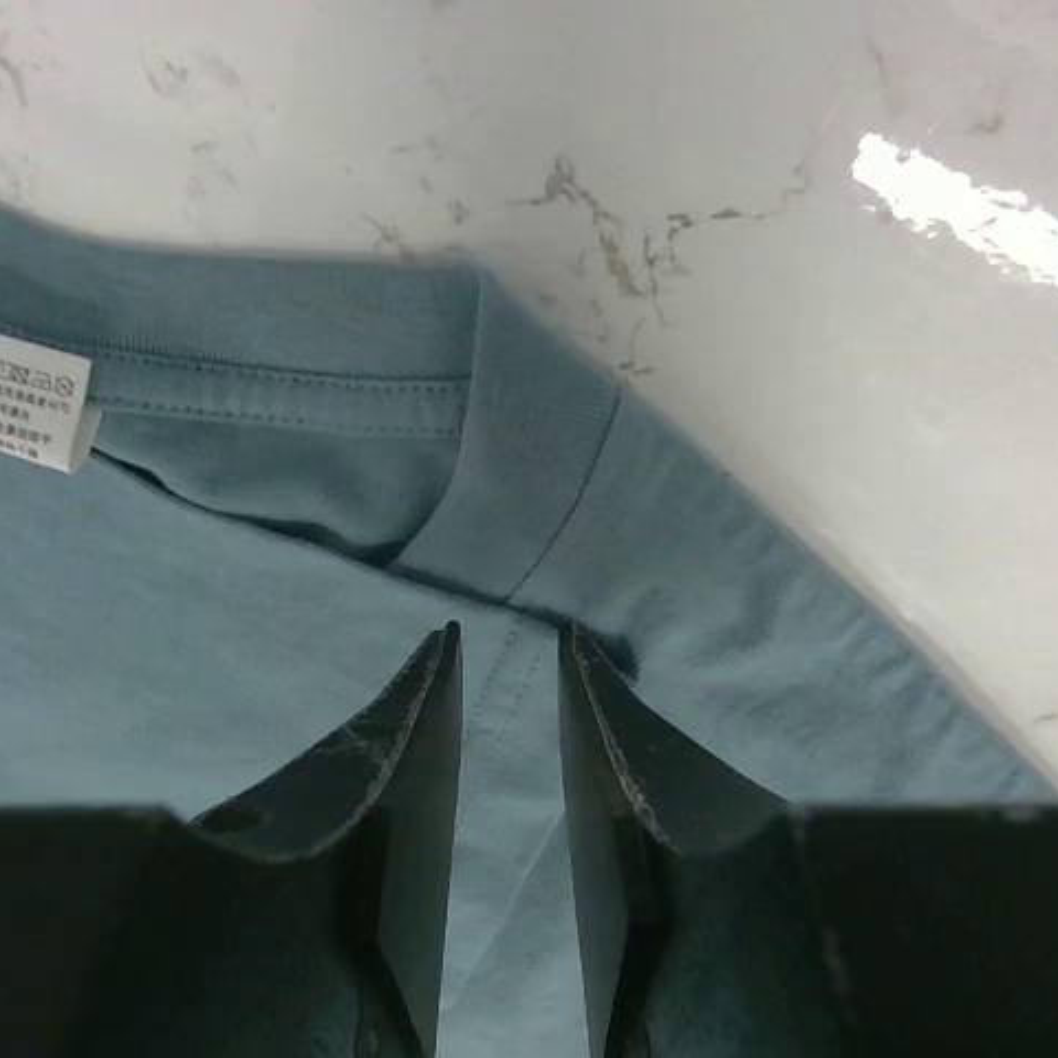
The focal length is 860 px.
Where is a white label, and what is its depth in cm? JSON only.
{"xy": [9, 395], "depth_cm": 14.7}
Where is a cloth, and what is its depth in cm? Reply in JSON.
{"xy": [353, 457], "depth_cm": 15.8}
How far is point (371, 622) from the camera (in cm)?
16.8
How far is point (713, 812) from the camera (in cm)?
7.4
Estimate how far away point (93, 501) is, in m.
0.169
